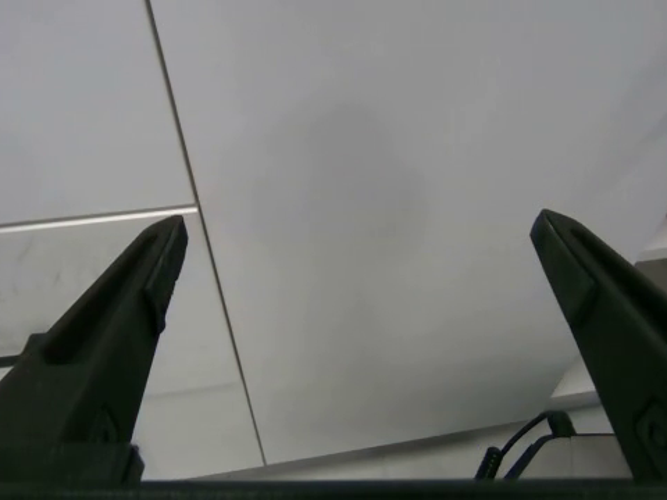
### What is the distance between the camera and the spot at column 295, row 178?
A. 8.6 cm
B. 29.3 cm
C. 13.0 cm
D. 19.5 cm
B

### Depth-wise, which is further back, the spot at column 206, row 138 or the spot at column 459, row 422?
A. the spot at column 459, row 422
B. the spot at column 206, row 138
A

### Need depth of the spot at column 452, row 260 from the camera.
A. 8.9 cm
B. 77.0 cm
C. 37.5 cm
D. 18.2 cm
C

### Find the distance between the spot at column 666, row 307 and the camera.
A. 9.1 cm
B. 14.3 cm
A

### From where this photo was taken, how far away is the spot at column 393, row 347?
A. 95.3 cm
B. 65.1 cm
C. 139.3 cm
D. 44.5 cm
D

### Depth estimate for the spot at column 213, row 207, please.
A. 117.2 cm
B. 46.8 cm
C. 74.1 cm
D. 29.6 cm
D

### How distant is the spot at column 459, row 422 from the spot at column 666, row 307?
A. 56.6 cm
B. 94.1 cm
A

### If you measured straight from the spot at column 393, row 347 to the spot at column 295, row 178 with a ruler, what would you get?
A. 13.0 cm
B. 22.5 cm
B

